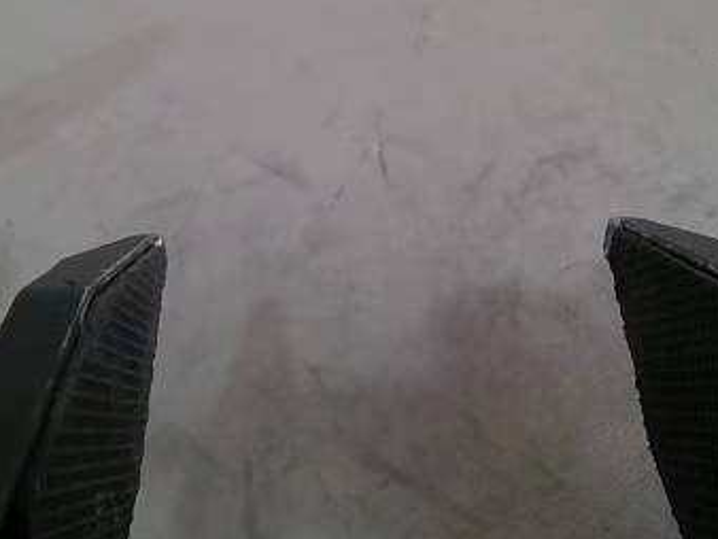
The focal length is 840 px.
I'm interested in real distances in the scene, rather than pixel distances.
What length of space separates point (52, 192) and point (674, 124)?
0.137m

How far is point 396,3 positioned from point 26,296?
13.7cm

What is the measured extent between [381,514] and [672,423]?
0.041 m

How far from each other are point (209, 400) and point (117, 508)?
0.176 feet

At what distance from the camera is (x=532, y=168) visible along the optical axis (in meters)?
0.146

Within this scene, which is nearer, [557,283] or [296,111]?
[557,283]

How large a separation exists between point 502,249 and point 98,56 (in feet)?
0.480

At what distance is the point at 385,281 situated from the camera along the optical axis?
0.142 meters

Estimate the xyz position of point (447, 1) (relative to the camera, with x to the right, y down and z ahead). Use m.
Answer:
(0.020, -0.061, 0.185)

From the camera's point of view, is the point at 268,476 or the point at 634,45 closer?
the point at 268,476

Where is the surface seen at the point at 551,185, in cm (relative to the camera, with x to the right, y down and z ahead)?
(3.2, -1.4, 14.2)

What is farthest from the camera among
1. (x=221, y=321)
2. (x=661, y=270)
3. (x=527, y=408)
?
(x=221, y=321)

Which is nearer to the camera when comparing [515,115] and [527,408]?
[527,408]

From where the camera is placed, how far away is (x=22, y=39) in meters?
0.257

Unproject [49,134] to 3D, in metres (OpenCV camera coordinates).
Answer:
(-0.081, -0.035, 0.213)

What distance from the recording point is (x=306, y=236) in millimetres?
155

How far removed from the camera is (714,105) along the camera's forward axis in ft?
0.461

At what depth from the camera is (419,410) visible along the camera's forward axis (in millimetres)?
124

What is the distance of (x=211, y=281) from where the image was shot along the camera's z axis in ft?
0.512

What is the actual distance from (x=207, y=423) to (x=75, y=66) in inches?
5.47

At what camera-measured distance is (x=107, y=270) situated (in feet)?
0.280

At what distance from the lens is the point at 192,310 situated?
15.3cm

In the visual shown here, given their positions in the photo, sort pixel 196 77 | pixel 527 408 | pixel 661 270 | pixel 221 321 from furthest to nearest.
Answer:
pixel 196 77
pixel 221 321
pixel 527 408
pixel 661 270
